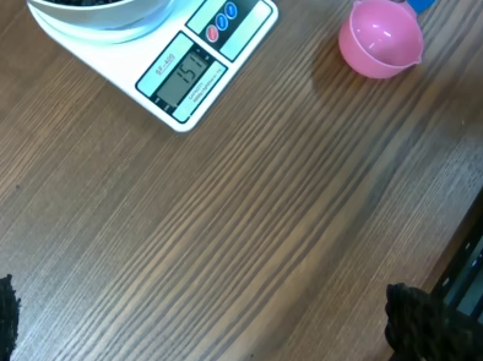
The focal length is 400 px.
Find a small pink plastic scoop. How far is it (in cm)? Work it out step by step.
Position in the image: (379, 39)
Opposite edges: (391, 1), (417, 63)
Size in pixels = √((417 − 391)² + (63 − 1)²) = 67 px
Real size ≈ 6.1 cm
Distance from the camera = focal length × real size / size in pixels = 400 × 6.1 / 67 = 36.4 cm
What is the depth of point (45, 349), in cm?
33.0
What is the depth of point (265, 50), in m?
0.378
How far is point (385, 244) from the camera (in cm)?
35.8
